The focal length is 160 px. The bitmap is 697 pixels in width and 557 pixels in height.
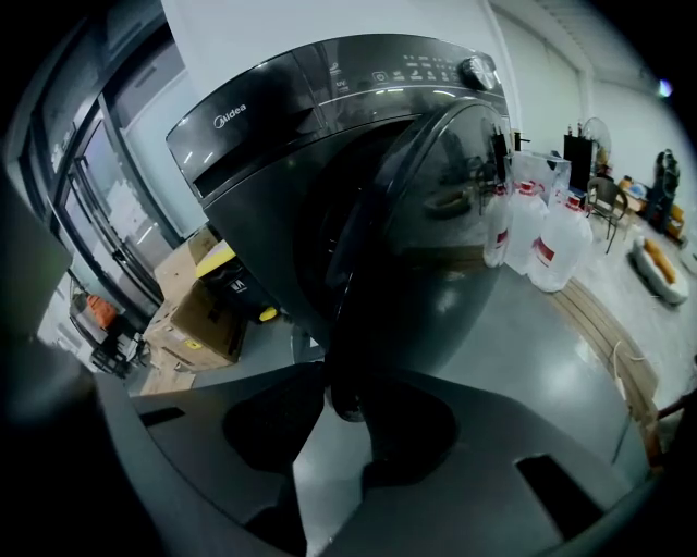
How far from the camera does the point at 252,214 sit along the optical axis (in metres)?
0.20

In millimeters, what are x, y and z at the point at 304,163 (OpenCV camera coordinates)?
(-50, -142, 170)

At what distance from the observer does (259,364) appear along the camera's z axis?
0.77 m

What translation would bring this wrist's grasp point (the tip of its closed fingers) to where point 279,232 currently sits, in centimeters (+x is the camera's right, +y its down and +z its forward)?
(-8.7, -12.3, 11.3)

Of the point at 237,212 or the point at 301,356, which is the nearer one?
the point at 237,212

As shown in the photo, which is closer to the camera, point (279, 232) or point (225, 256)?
point (279, 232)

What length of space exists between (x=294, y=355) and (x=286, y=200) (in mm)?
709

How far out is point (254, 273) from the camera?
0.26 meters

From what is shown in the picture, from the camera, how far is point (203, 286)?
0.77 metres

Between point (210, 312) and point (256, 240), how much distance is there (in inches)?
34.56

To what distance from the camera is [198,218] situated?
0.99 meters

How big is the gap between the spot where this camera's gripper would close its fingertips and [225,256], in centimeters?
76.3

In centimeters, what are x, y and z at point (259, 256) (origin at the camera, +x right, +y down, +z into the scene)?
(-13.5, -3.9, 23.9)

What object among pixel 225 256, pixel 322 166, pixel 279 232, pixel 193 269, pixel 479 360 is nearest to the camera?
pixel 322 166

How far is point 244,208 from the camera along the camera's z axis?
0.19 metres

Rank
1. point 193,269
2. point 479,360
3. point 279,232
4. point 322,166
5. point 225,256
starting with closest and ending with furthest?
point 322,166, point 279,232, point 479,360, point 225,256, point 193,269

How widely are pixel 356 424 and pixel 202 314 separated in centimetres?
90.7

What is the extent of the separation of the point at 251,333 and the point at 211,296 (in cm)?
34.1

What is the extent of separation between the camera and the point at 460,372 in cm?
48.2

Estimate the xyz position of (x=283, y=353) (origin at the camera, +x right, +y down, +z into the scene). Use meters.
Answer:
(-0.320, 0.373, 0.781)

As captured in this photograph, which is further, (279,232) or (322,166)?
(279,232)

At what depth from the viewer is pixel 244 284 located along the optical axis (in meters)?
0.78

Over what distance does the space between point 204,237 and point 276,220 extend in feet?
3.50

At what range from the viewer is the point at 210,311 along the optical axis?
776 millimetres

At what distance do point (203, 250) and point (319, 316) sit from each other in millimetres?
997

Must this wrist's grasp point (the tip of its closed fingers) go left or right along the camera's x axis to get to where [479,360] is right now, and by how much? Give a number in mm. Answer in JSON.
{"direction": "right", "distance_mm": 507}

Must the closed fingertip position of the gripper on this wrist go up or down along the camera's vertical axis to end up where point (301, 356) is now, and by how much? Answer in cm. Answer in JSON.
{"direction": "down", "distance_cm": 30.0}
